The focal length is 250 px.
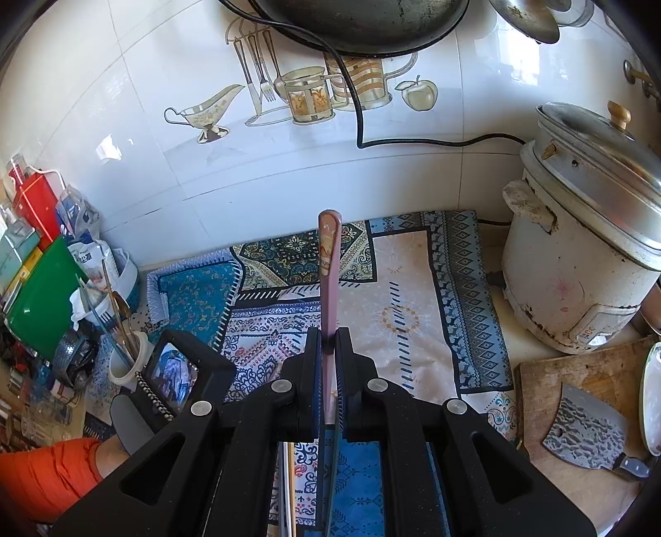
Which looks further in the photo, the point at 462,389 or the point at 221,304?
the point at 221,304

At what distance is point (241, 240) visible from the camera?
1.444ft

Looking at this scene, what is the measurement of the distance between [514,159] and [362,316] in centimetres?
33.5

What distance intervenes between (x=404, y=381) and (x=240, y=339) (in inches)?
9.64

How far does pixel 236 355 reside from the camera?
0.35 meters

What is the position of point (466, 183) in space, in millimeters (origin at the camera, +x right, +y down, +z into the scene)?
(214, -134, 320)

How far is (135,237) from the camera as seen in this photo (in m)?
0.45

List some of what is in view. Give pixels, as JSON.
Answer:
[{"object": "white cylindrical utensil holder", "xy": [127, 364]}, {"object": "white tiled wall", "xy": [123, 123]}, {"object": "metal lid", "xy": [609, 141]}, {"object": "wooden cutting board", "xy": [549, 379]}, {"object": "steel cleaver", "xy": [586, 438]}]

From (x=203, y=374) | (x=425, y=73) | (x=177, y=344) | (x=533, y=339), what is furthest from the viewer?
(x=533, y=339)

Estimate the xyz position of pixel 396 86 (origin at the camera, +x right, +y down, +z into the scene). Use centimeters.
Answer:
(8.9, -22.4, 23.8)

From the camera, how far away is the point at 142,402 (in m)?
0.15

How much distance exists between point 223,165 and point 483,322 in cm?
43.5

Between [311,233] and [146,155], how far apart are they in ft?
1.03

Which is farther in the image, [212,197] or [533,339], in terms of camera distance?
[212,197]

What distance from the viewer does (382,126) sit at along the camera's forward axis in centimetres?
28.0

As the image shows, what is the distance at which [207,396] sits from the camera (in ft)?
0.47

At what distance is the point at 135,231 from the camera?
431 millimetres

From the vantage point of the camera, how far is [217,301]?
0.44m
